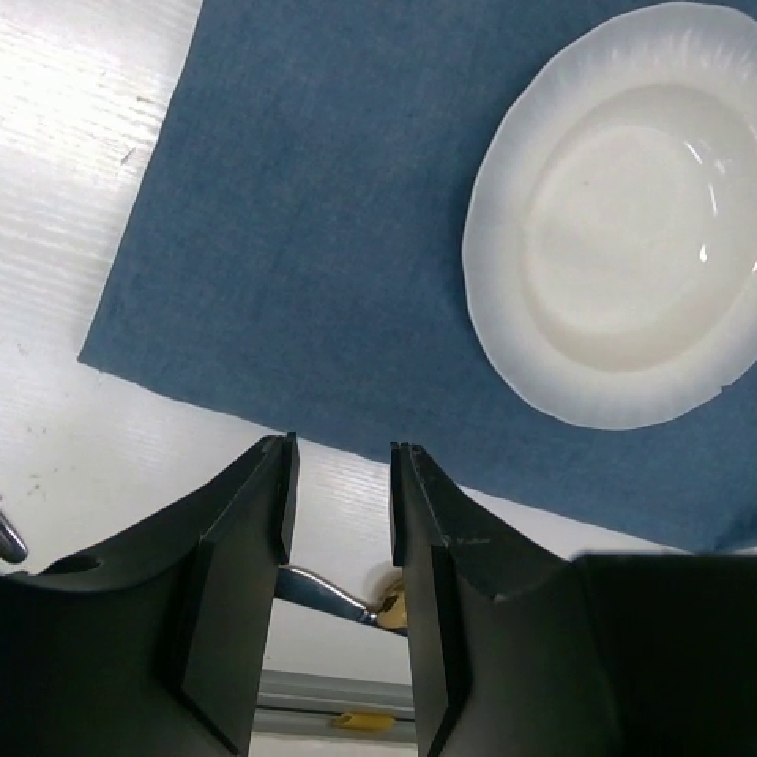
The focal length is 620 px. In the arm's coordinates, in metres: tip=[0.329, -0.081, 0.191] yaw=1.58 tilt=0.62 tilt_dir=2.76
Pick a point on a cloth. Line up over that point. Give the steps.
Cloth: at (286, 284)
Going straight down, the gripper lands at: (261, 313)
Offset right in the image: about 0.012 m
Offset up in the image: about 0.014 m
Image right, in the arm's axes = (cos(yaw), sin(yaw)) = (cos(1.58), sin(1.58)) = (-0.009, 1.000)
Image up, in the arm's axes = (-sin(yaw), cos(yaw)) = (-1.000, -0.009)
Move = offset right * image right + offset up * image up = 0.012 * (-0.009, 1.000) + 0.014 * (-1.000, -0.009) = (-0.014, 0.012) m
New position = tip + move = (0.329, -0.081) + (-0.014, 0.012) = (0.315, -0.069) m
Length of the move = sqrt((-0.014)^2 + 0.012^2) = 0.018 m
Lined up to begin with (within 0.02 m)? 0.018 < 0.02, so yes
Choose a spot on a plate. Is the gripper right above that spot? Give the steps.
Plate: at (650, 205)
Going straight down, the gripper lands at: (261, 313)
Offset right in the image: about 0.209 m
Offset up in the image: about 0.052 m
Image right, in the arm's axes = (cos(yaw), sin(yaw)) = (cos(1.58), sin(1.58)) = (-0.009, 1.000)
Image up, in the arm's axes = (-sin(yaw), cos(yaw)) = (-1.000, -0.009)
Move = offset right * image right + offset up * image up = 0.209 * (-0.009, 1.000) + 0.052 * (-1.000, -0.009) = (-0.054, 0.209) m
New position = tip + move = (0.329, -0.081) + (-0.054, 0.209) = (0.275, 0.128) m
Length of the move = sqrt((-0.054)^2 + 0.209^2) = 0.216 m
Lined up (within 0.02 m)? 0.216 >= 0.02, so no
